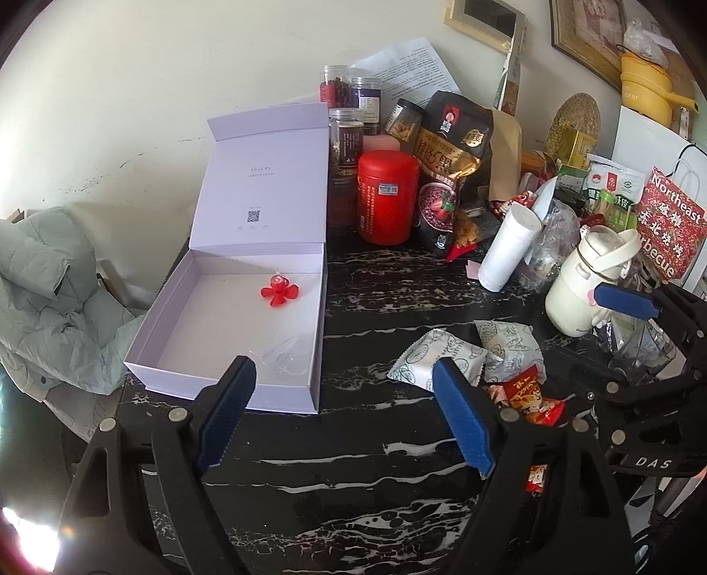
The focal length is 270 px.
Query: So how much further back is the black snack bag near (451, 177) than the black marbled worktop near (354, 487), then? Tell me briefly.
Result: Roughly 196mm farther from the camera.
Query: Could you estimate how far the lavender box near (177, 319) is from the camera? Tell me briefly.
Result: Roughly 344mm.
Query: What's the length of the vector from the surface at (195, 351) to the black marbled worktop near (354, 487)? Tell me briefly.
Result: Estimated: 251mm.
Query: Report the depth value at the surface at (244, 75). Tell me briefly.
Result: I'd estimate 423mm.
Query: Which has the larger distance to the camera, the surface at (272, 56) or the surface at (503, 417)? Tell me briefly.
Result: That would be the surface at (272, 56).
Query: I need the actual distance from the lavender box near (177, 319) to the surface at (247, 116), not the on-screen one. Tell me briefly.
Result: Straight line: 361mm.
